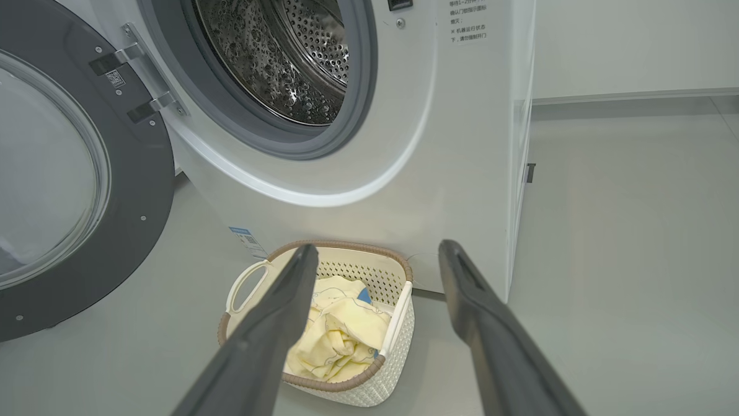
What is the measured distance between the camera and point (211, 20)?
0.453 metres

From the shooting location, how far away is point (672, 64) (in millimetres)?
654

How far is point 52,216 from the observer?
39.8 cm

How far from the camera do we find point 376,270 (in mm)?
517

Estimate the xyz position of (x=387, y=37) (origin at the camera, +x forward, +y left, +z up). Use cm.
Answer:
(28.8, -1.6, 16.0)

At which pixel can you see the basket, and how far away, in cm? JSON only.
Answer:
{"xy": [355, 387], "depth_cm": 33.3}

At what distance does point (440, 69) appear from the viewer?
0.271 m

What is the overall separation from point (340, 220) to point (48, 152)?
383 millimetres

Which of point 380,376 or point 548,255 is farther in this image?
point 548,255

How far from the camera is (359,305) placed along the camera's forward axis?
469 mm

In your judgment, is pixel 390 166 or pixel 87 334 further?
pixel 87 334

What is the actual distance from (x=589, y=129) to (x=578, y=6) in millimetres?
298

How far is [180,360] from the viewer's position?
60.0cm

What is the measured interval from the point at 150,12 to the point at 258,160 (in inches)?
8.96

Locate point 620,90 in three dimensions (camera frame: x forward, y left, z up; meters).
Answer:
(0.730, -0.620, 0.292)

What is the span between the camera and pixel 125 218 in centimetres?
45.3

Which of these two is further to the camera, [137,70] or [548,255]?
[548,255]

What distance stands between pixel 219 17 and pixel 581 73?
31.49 inches
